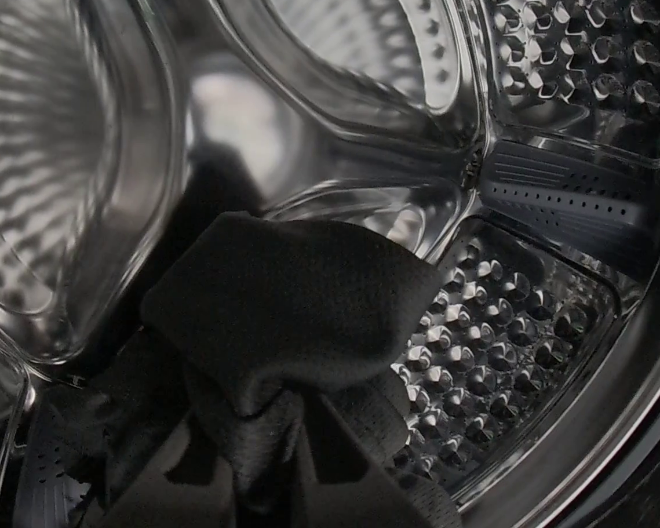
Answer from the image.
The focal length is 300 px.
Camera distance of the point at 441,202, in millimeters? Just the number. 306
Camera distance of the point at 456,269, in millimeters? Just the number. 323
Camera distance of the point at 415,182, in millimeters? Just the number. 269
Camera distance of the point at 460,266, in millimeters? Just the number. 321
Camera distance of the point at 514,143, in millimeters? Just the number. 266
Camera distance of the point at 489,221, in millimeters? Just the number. 307
